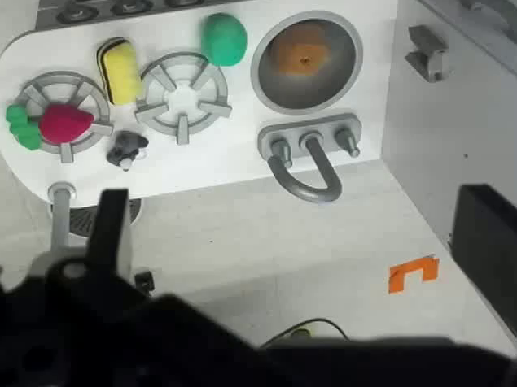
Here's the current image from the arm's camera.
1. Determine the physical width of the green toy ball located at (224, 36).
About 60 mm, judging by the image.
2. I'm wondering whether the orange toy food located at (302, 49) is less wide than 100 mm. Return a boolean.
true
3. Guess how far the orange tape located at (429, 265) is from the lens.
It's roughly 2004 mm from the lens.
